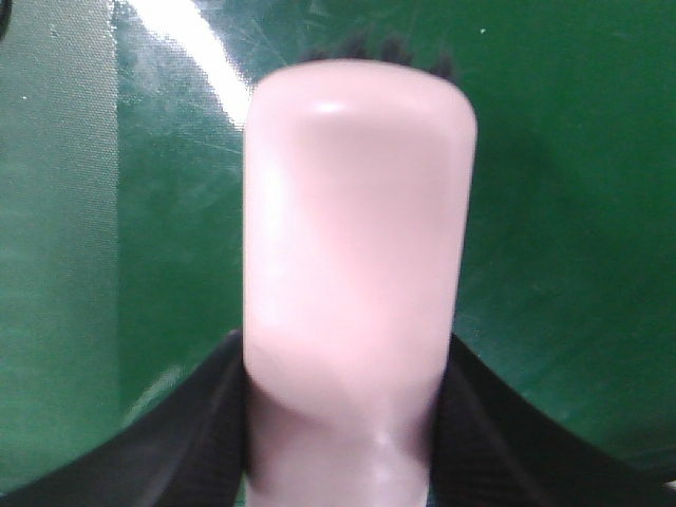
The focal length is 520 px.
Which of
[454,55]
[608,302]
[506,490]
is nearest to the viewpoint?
[506,490]

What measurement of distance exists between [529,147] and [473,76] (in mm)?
36

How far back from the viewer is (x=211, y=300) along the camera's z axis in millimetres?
236

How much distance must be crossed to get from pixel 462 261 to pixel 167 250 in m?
0.129

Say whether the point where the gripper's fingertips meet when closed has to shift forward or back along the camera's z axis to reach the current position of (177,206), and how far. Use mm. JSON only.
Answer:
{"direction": "forward", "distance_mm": 105}

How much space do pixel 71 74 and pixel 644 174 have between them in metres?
0.234

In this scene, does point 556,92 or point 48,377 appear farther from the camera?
point 48,377

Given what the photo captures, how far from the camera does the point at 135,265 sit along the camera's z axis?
0.769 feet

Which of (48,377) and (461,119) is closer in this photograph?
(461,119)

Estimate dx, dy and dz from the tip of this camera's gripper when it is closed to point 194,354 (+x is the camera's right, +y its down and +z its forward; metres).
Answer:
(-0.066, 0.025, 0.124)

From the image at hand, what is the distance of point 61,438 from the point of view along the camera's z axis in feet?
0.864

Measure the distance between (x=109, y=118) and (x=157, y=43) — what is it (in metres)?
0.037

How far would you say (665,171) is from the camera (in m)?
0.207

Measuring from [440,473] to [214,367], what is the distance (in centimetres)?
4.8

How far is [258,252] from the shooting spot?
103mm

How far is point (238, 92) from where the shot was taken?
0.211 m

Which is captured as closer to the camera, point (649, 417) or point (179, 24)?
point (179, 24)

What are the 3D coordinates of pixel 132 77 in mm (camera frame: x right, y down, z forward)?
(-83, -65, 213)

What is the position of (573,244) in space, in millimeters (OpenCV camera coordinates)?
(98, 3, 218)

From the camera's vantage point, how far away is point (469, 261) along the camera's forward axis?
224mm

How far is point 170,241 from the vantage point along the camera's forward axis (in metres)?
0.230

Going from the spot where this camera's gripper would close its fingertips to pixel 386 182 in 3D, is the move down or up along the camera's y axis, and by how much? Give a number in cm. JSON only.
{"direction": "up", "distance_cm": 4.0}

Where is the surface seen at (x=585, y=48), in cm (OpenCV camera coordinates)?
(9.3, -7.1, 19.8)

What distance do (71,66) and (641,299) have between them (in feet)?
0.840

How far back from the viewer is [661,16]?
193 millimetres

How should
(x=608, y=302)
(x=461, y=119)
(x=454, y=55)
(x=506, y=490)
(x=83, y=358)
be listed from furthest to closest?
(x=83, y=358) > (x=608, y=302) > (x=454, y=55) > (x=461, y=119) > (x=506, y=490)

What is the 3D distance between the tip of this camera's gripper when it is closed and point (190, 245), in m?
0.130
